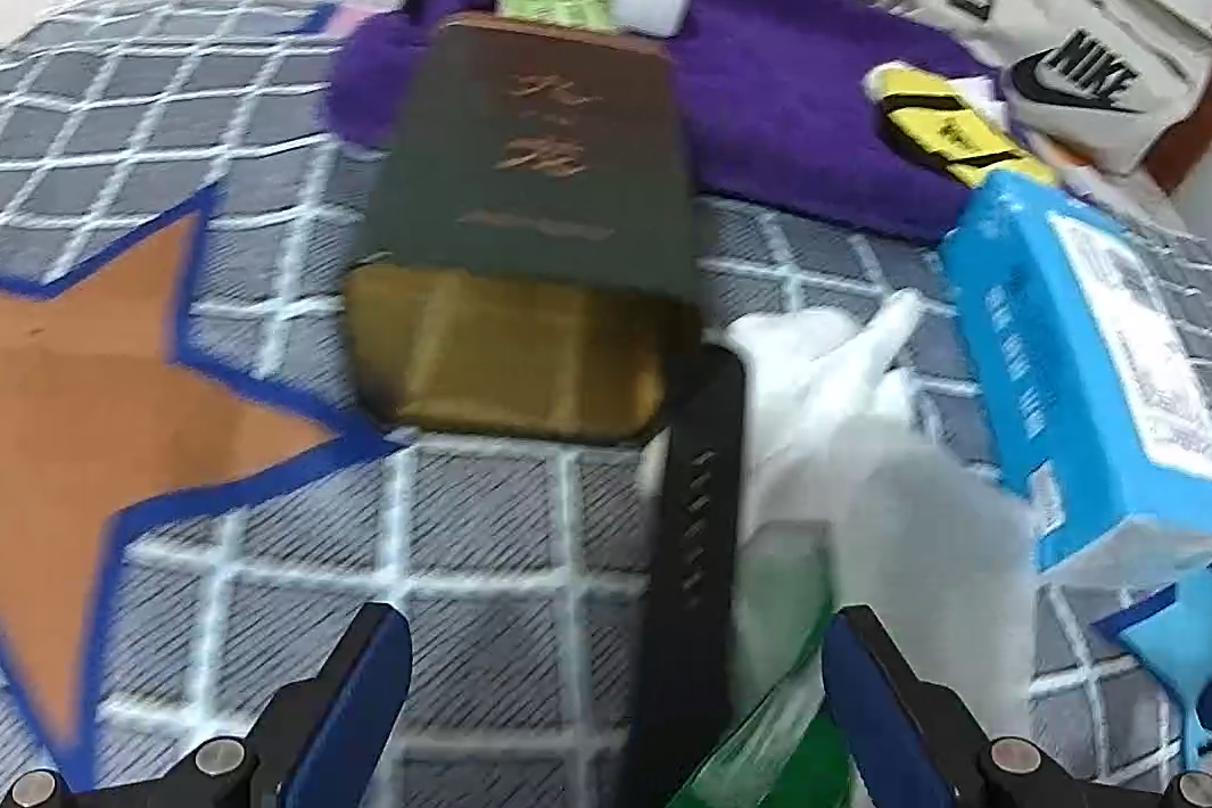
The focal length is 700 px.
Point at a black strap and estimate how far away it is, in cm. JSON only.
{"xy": [692, 554], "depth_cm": 15.7}
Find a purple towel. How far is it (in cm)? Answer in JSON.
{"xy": [775, 98], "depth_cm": 31.4}
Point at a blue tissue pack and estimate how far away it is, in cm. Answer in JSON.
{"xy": [1083, 351], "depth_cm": 18.8}
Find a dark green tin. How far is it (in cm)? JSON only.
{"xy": [526, 258], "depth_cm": 13.6}
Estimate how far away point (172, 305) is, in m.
0.177
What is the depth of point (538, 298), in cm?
14.0
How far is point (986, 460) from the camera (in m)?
0.226
